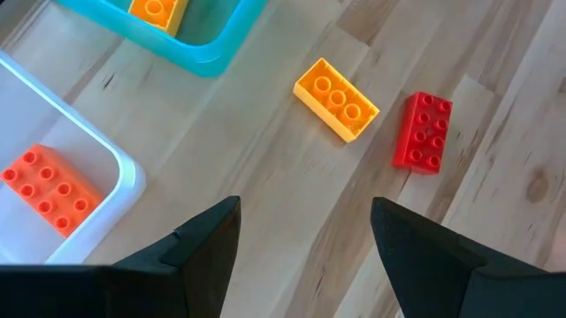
> how far left right up down to get on the yellow-orange block located at 336,100
Answer in a sentence.
Translate 1.2 inches right and 0.9 inches up.
> Is the gripper going to be short of the red block located at 423,132 even after moving 9 inches in the direction it points? Reply YES or NO.
NO
> In 3D, how far are the fingertips from the orange-red block located at 49,187? Answer in a sentence.
That's about 7.6 inches.
